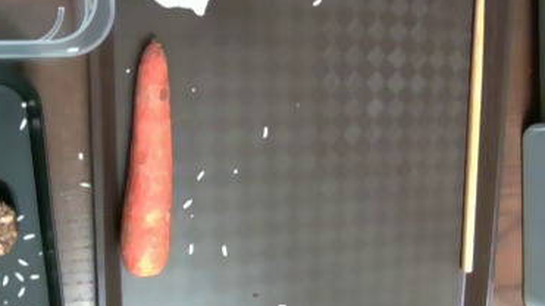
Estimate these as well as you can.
How far off is point (x=492, y=267) from whoever took this picture, in millimetres?
roughly 407 millimetres

Does the camera see point (x=366, y=186) at a greater distance than point (x=107, y=12)? Write 1 for yes and 0 for no.
1

Estimate the extra distance from the camera to point (x=407, y=290) compared with point (x=185, y=259). Answer in millimetres.
roughly 74 millimetres

If I drew a straight line from point (x=464, y=131) to point (x=196, y=268), how long would it be, in millimetres?
roughly 231 millimetres

Work out how far point (x=366, y=186) is from point (x=407, y=290). Answer in millimetres.
roughly 93 millimetres

Okay, point (x=464, y=131) versus point (x=196, y=268): which one's closer to the camera?
point (x=196, y=268)

Checking: how far is point (x=492, y=267) from point (x=185, y=259), in millimetres?
roughly 260 millimetres

